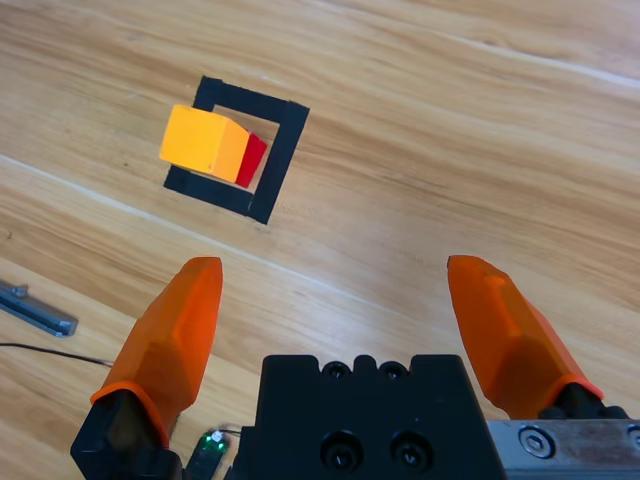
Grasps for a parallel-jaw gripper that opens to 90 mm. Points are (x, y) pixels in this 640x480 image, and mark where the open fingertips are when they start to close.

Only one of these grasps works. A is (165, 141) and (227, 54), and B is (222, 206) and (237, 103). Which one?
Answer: B

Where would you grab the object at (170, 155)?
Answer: [[205, 189], [225, 113]]

